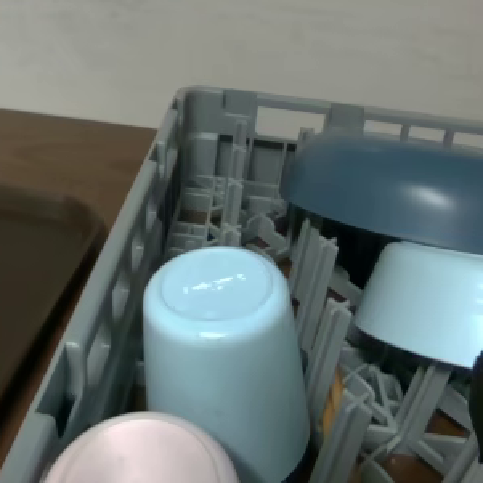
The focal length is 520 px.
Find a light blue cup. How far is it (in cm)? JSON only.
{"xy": [223, 340], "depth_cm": 17.6}
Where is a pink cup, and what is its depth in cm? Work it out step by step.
Pixel: (135, 459)
Endpoints: (60, 454), (227, 454)
Size in pixels = 227 - 60 = 167 px
Real size ≈ 4.6 cm
Distance = focal length · real size / size in pixels = 520 · 4.6 / 167 = 14.3 cm
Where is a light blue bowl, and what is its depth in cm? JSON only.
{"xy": [482, 307], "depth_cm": 22.9}
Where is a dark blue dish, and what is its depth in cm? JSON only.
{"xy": [432, 196], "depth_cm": 27.7}
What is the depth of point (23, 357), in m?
0.302
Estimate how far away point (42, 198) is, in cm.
44.6
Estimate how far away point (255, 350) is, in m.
0.179
